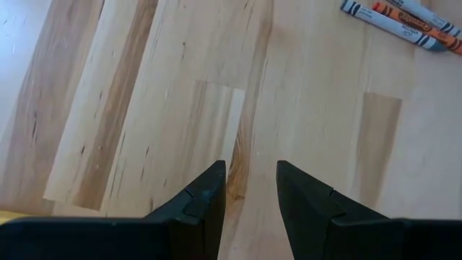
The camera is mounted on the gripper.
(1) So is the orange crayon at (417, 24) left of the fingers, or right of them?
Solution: Hmm, right.
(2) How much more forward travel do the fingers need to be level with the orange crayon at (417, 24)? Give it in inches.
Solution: 4 in or so.
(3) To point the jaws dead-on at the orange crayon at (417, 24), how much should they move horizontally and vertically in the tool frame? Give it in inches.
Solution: Move 6 in right and 3 in up.
